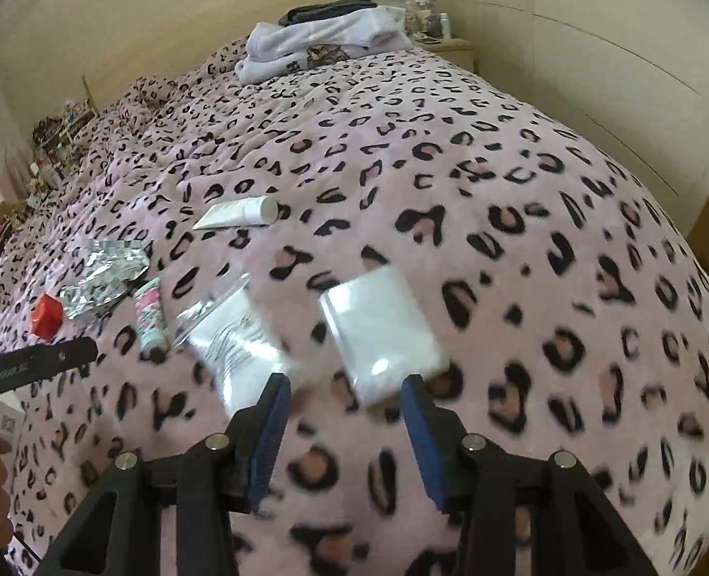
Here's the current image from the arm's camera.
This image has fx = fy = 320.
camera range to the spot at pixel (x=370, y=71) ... 59.6 cm
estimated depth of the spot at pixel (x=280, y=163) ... 38.5 cm
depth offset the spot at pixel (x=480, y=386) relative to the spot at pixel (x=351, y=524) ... 3.8 cm
